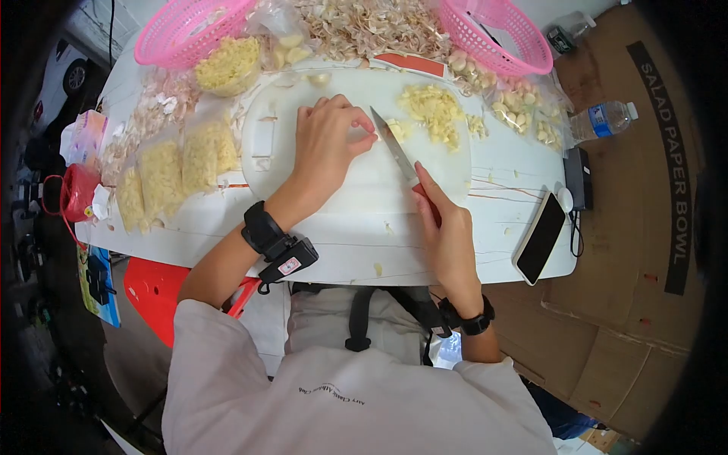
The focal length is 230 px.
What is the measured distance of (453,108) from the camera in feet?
0.958

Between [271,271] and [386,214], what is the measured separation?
15.6 cm

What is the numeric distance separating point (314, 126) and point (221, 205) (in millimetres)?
166

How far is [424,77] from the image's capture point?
11.53 inches

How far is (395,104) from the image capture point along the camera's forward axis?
28.6cm

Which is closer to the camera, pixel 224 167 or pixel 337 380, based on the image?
pixel 337 380

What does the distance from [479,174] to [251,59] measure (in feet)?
1.179

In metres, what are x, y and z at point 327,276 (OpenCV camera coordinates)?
(-0.039, 0.063, 0.294)

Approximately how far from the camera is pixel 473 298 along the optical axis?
235 mm

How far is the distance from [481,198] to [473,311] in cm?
16.7

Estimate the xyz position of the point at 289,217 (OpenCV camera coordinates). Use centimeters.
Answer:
(-6.9, -1.0, 22.7)

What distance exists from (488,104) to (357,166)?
254mm

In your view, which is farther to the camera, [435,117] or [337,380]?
[435,117]

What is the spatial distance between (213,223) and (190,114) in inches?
7.02

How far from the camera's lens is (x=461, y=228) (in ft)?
0.739

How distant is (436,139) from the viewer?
29.3cm

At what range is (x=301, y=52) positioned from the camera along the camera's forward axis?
0.842 feet

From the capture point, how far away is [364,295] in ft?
1.212

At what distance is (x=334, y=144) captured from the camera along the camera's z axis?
0.719ft

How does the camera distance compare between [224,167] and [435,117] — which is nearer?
[224,167]

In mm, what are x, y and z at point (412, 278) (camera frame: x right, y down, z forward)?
(74, 68, 304)
